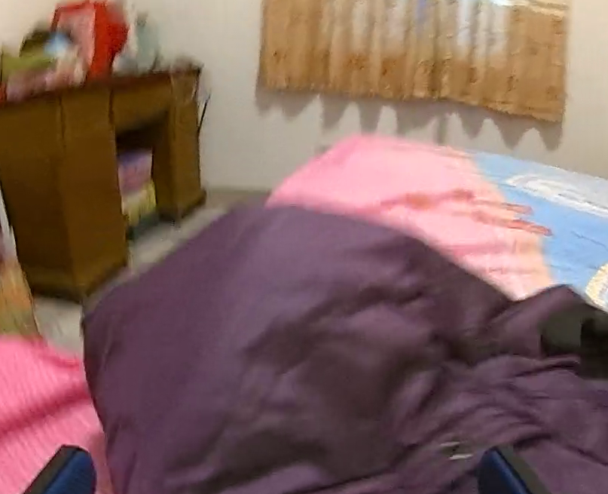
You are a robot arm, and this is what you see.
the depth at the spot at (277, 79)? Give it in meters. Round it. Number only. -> 2.0
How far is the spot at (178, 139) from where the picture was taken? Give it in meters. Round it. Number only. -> 2.0
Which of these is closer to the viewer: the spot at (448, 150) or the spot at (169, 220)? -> spot at (448, 150)
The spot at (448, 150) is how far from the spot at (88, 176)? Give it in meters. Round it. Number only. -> 1.1
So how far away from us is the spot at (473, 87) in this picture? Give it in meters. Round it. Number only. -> 1.9
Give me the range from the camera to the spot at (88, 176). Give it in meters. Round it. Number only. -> 1.4
